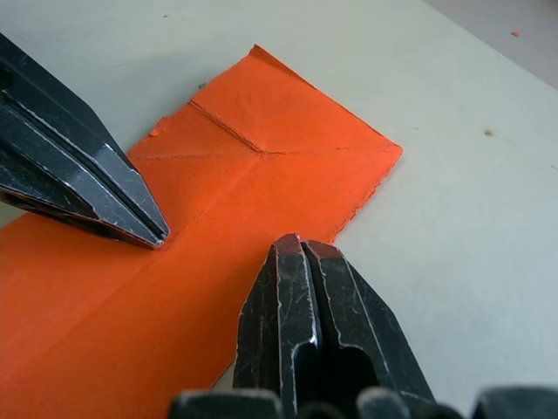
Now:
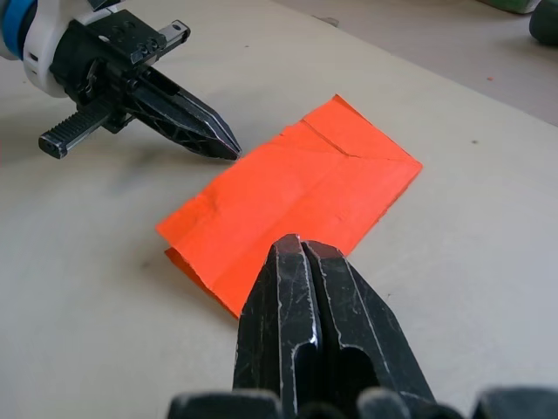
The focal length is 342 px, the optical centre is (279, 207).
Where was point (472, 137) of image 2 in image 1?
[485, 125]
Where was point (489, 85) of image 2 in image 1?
[513, 44]
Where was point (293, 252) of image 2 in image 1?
on the gripper
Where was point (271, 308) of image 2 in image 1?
on the gripper
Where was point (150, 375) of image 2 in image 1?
out of view
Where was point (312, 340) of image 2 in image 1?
on the gripper
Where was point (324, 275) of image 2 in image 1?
on the gripper
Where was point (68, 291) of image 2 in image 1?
out of view
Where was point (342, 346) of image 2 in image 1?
on the gripper
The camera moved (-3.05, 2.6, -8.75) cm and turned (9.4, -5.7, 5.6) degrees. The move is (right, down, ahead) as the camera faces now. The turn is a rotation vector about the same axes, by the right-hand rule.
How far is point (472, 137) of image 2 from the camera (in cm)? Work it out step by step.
Same point in image 1: (485, 125)
Lens distortion: small
With the camera's turn undone = (485, 125) rotated by (-9.4, 5.7, -5.6) degrees = (520, 157)
Disparity in x = 520 - 472 = 48 px
Pixels from centre = 520 - 279 = 241 px
Depth = (focal length × move right - pixels from centre × move ahead) / disparity = (342 × (-3.05) - 241 × (-8.75)) / 48 = (-1043.1 - (-2108.75)) / 48 = 1065.65 / 48 = 22.2 cm
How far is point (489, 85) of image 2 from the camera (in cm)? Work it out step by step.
Same point in image 1: (513, 44)
Lens distortion: small
With the camera's turn undone = (513, 44) rotated by (-9.4, 5.7, -5.6) degrees = (533, 76)
Disparity in x = 533 - 489 = 44 px
Pixels from centre = 533 - 279 = 254 px
Depth = (focal length × move right - pixels from centre × move ahead) / disparity = (342 × (-3.05) - 254 × (-8.75)) / 44 = (-1043.1 - (-2222.5)) / 44 = 1179.4 / 44 = 26.8 cm
